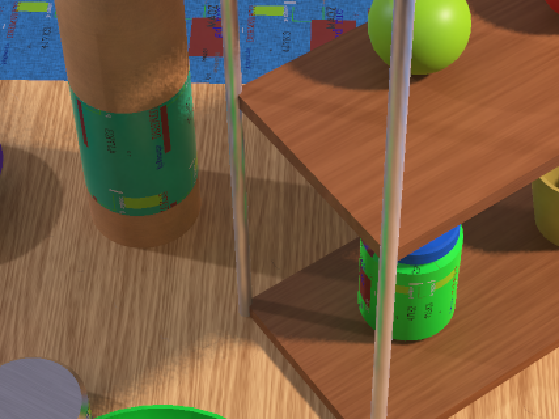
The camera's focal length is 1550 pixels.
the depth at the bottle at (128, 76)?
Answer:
105.7 centimeters
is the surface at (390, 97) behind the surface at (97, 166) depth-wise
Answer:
no
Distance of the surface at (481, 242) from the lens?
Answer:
118.8 centimeters
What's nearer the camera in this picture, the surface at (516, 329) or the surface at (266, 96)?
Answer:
the surface at (266, 96)
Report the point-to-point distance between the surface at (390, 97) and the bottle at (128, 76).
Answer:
31.5 centimeters
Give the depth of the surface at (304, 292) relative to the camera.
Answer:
116.1 centimeters
